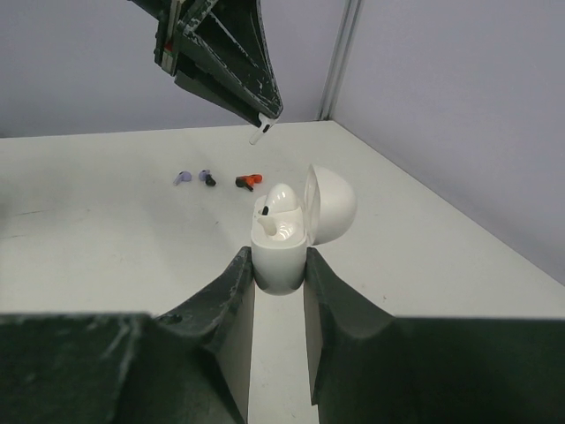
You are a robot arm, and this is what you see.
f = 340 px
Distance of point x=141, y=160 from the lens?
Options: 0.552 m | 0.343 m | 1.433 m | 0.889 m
0.552 m
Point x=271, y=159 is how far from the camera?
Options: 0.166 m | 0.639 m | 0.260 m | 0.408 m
0.639 m
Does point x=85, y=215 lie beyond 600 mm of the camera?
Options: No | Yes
No
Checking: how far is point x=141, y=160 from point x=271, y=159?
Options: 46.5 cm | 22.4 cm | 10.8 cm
22.4 cm
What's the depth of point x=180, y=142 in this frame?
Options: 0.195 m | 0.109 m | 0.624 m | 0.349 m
0.624 m
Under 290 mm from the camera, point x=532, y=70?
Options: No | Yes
No
